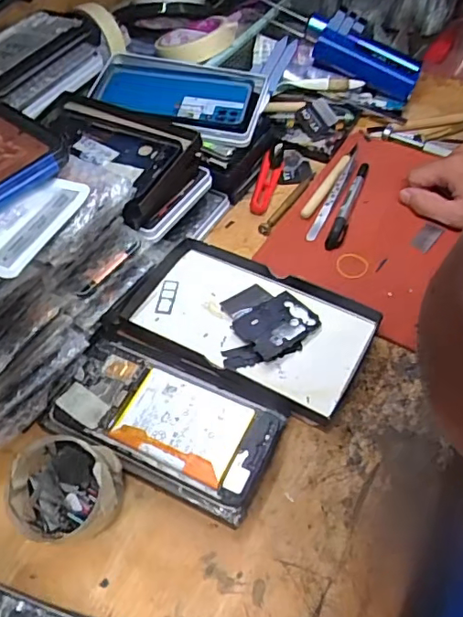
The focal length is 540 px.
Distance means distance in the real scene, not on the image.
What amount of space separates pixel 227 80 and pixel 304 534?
0.44m

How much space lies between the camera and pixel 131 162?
0.50 meters

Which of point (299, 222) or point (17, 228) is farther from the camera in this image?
point (299, 222)

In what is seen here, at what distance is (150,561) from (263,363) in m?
0.17

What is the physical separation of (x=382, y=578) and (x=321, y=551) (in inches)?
1.60

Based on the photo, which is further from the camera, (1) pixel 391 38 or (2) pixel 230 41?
(1) pixel 391 38

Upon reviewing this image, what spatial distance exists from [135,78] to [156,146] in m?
0.14

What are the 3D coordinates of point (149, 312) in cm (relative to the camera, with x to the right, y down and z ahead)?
(-7.2, 0.3, 47.5)

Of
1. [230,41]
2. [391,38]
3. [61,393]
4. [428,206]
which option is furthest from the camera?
[391,38]

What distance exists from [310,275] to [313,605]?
268 mm

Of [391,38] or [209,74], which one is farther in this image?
[391,38]

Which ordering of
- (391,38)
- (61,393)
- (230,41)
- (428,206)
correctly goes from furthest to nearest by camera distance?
(391,38), (230,41), (428,206), (61,393)

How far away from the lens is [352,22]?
2.057 ft

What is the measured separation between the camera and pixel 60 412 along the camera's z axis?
0.42 metres

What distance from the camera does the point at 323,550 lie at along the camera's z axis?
36.7 cm

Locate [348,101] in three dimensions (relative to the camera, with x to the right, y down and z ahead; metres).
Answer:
(0.137, -0.245, 0.633)

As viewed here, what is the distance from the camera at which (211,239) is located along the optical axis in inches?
21.59

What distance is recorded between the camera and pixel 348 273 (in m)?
0.50

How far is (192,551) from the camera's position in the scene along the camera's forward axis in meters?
0.37

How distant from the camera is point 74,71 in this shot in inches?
22.35

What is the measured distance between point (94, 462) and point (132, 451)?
0.156 feet

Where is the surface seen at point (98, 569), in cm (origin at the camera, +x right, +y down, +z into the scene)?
(-9.1, 17.8, 36.9)

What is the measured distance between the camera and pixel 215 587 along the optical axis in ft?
1.17
